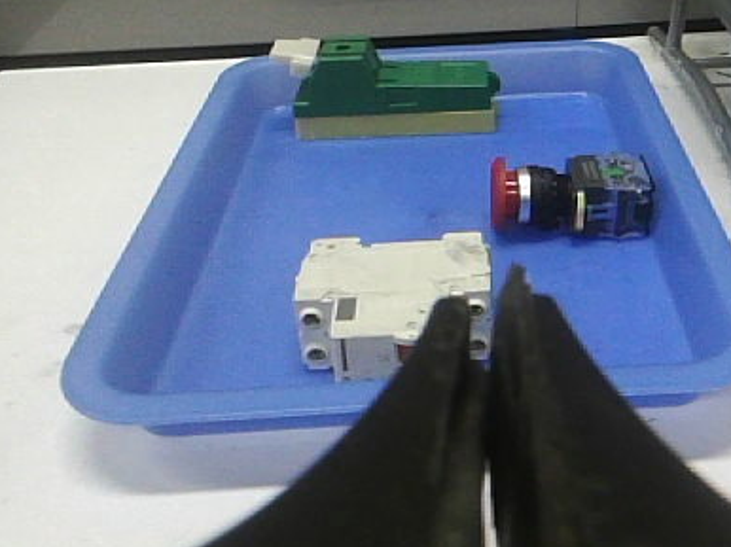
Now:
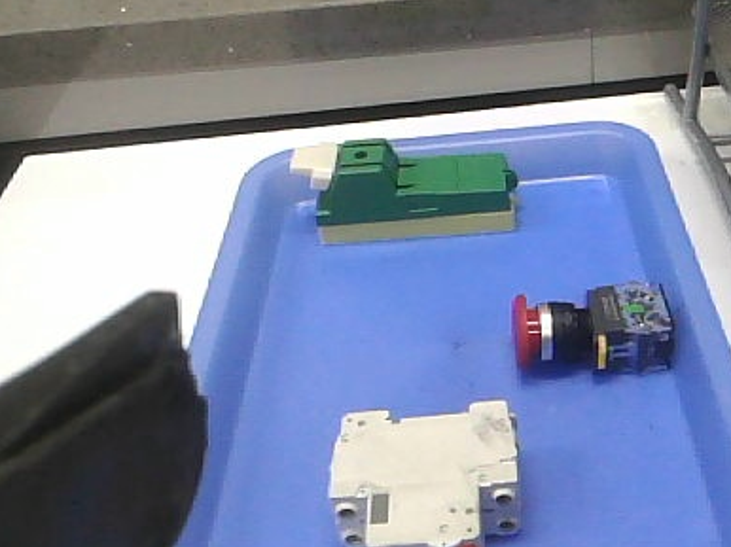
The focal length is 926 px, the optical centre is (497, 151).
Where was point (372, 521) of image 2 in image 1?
[337, 318]
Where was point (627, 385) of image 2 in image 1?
[604, 247]
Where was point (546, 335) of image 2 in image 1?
[524, 196]
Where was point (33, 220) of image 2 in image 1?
[3, 117]
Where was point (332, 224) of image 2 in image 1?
[310, 116]
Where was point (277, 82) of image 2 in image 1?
[262, 6]
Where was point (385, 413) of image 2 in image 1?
[356, 239]
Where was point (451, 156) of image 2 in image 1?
[434, 60]
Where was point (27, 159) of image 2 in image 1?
[2, 73]
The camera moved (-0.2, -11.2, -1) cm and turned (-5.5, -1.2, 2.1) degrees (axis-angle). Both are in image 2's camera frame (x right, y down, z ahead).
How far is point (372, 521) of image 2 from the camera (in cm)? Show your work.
Same point in image 1: (337, 318)
Lens distortion: small
With the camera's turn undone = (337, 318) rotated by (5.5, 1.2, -2.1) degrees = (363, 232)
Disparity in y = 232 − 521 = -289 px
Pixels from centre = 232 − 151 = 81 px
Depth = (focal length × move down − pixels from centre × move ahead) / disparity = (926 × (-11.2) − 81 × (-1)) / (-289) = (-10371.2 − (-81)) / (-289) = -10290.2 / (-289) = 35.6 cm
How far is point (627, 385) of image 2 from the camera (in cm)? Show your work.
Same point in image 1: (604, 247)
Lens distortion: small
With the camera's turn undone = (604, 247) rotated by (5.5, 1.2, -2.1) degrees = (625, 154)
Disparity in y = 154 − 385 = -231 px
Pixels from centre = 154 − 151 = 3 px
Depth = (focal length × move down − pixels from centre × move ahead) / disparity = (926 × (-11.2) − 3 × (-1)) / (-231) = (-10371.2 − (-3)) / (-231) = -10368.2 / (-231) = 44.9 cm
